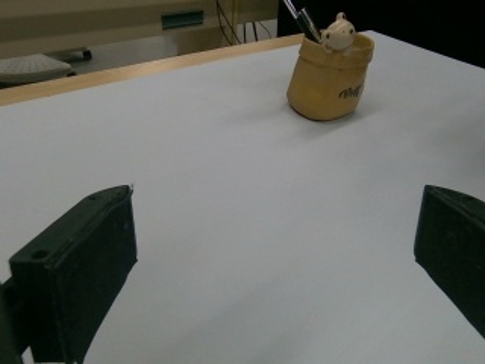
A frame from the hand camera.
The depth at the cup @ (329, 79) is 13 in.
distance from point (314, 82) to point (356, 159) is roughly 4 in
Depth-wise, point (156, 40) exceeds point (268, 26) by 17 in.
In this image, the depth of point (356, 159) is roughly 12 in.
